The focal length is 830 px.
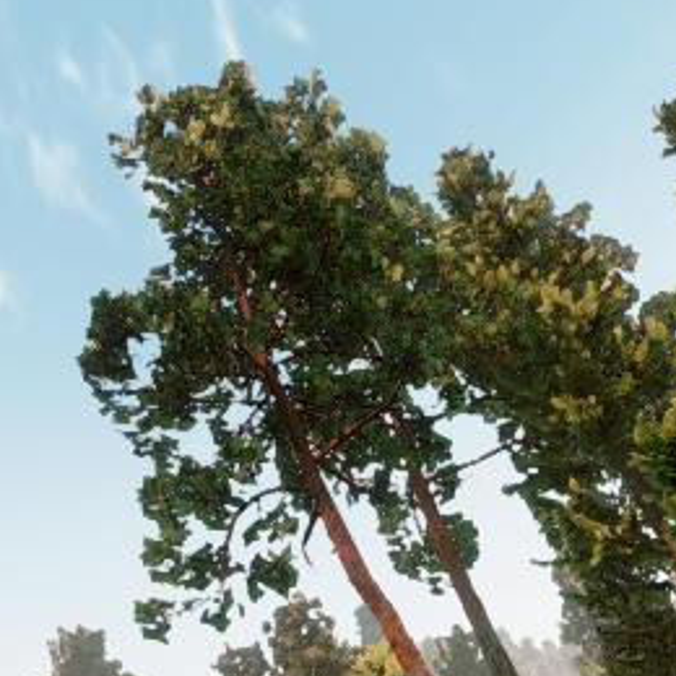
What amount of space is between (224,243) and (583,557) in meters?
27.2

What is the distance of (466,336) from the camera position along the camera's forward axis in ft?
176

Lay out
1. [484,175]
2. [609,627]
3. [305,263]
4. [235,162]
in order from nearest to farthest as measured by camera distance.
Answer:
[305,263], [235,162], [609,627], [484,175]

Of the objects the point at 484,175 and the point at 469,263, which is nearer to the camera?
the point at 469,263

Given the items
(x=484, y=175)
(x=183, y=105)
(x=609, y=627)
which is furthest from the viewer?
(x=484, y=175)

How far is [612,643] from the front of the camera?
185ft

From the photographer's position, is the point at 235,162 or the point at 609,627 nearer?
the point at 235,162

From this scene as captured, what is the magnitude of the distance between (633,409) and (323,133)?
30088mm

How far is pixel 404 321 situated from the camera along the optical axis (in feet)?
134

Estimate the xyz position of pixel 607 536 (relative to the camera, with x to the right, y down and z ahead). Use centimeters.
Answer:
(1478, 1088, 4366)

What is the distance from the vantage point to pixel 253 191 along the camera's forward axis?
42536 mm

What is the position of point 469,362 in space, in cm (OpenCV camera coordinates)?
(952, 210, 6023)

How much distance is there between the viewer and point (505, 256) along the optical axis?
6164cm

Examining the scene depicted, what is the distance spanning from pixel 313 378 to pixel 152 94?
20741 mm

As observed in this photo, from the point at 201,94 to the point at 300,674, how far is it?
1805 inches

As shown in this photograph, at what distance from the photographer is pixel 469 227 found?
66.8m

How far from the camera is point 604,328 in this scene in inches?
2211

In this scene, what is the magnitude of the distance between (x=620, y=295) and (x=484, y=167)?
63.8ft

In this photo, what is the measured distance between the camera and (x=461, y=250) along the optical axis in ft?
207

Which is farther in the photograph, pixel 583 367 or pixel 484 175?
pixel 484 175

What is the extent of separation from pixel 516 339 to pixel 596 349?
6403mm

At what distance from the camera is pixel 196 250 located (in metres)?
45.7

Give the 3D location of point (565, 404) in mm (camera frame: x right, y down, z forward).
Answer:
(13646, 4142, 49367)
